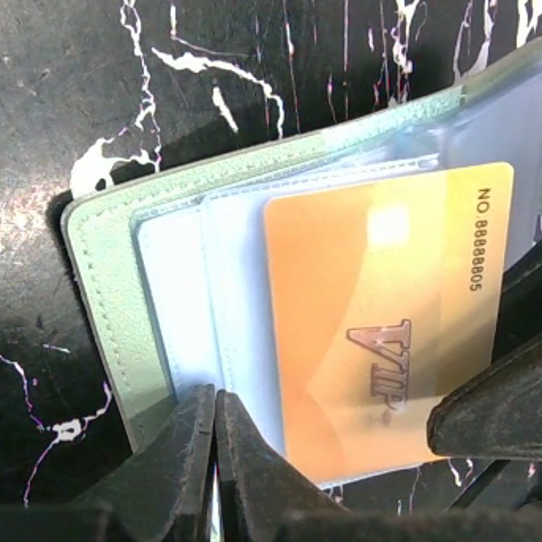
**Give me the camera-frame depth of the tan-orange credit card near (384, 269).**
0.140 metres

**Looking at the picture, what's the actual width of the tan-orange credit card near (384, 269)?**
0.054 metres

